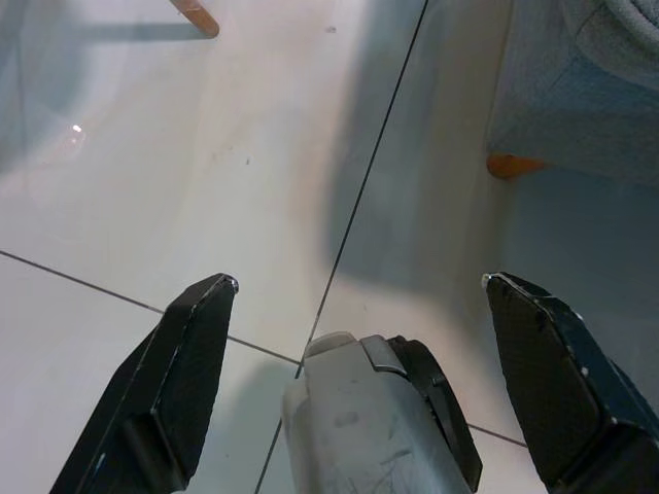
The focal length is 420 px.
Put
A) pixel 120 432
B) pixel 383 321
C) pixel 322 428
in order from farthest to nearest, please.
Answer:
pixel 383 321, pixel 322 428, pixel 120 432

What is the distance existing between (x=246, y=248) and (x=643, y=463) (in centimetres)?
48.3

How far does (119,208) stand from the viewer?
543mm

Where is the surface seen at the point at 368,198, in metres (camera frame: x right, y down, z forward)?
(0.044, -0.062, 0.526)

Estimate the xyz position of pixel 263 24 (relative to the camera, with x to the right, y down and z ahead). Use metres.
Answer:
(-0.095, -0.306, 0.571)

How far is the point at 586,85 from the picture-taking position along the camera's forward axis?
287 millimetres

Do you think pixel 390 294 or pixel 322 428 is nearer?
pixel 322 428

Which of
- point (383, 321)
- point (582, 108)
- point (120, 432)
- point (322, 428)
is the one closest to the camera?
point (120, 432)

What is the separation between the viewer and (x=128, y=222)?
53.9 centimetres

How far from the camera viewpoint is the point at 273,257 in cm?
52.1

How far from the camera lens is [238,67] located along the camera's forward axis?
562 mm

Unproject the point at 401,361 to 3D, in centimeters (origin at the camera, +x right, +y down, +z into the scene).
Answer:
(3.3, 5.6, 20.5)

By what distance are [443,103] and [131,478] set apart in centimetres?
55.2

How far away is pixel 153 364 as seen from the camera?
0.244 feet

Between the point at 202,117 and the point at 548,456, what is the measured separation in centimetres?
56.1

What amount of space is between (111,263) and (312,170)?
281mm

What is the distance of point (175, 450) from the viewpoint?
75 millimetres

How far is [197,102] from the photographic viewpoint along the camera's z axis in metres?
0.56

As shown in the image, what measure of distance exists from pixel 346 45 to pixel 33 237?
0.48 m

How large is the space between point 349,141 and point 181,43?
0.889 feet

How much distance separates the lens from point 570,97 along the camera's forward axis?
12.05 inches

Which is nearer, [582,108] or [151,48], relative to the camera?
[582,108]

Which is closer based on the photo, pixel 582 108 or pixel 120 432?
pixel 120 432
